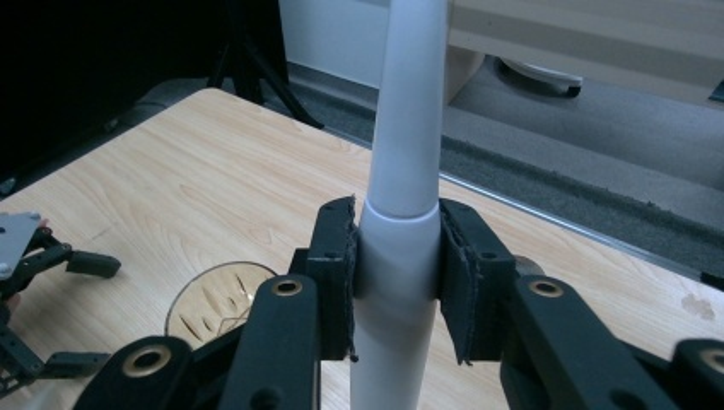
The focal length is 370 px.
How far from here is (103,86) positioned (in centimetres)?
134.5

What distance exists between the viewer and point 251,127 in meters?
0.530

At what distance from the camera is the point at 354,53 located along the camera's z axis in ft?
5.022

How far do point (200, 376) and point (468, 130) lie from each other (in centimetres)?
150.9

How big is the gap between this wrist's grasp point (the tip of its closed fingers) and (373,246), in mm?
25

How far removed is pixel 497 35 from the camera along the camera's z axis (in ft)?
3.909

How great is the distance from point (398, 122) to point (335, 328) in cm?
4.5

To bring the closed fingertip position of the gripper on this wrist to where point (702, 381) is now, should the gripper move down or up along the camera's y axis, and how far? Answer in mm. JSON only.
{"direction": "down", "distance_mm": 18}

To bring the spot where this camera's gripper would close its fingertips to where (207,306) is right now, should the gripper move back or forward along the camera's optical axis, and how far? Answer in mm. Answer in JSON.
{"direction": "forward", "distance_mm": 153}

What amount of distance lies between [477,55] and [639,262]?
1532 mm

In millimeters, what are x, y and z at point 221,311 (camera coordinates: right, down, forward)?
(-105, 80, 279)

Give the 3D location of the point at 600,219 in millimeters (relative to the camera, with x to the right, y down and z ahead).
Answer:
(754, 42, 1157)

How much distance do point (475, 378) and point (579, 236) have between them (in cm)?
19.9

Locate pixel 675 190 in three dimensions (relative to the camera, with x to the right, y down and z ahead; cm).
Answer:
(105.7, -5.2, 123.3)

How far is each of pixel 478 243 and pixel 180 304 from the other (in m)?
0.222

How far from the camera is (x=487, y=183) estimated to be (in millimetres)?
1275

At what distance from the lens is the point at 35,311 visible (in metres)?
0.339

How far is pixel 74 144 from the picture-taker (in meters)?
1.367

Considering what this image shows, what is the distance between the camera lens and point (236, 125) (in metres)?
0.533

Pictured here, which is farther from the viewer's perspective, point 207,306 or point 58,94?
point 58,94

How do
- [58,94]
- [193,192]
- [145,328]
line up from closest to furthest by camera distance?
1. [145,328]
2. [193,192]
3. [58,94]

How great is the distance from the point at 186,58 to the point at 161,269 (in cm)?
149.3

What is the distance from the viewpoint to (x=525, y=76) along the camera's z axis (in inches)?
68.61

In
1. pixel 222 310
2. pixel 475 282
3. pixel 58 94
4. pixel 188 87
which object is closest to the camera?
pixel 475 282

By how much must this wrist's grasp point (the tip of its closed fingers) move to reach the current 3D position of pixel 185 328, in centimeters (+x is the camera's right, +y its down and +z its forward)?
(-12.6, 7.4, 13.5)

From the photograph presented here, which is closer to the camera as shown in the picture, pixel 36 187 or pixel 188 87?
pixel 36 187
